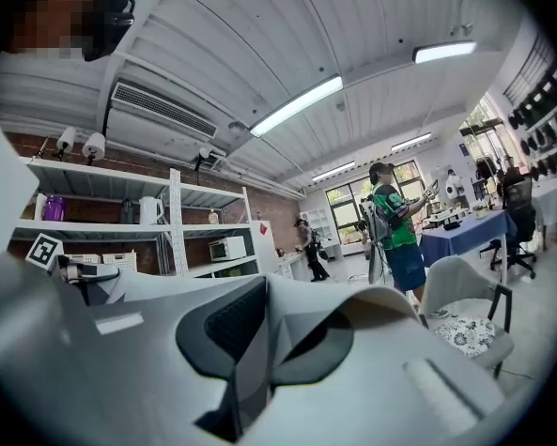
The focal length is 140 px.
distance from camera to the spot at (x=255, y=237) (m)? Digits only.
1.944

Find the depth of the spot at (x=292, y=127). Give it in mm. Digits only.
2123

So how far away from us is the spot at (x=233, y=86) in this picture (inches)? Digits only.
46.4

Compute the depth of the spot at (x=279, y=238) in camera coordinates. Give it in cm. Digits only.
378.5

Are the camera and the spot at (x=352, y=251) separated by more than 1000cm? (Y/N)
N.

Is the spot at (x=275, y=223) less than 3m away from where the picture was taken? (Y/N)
N.

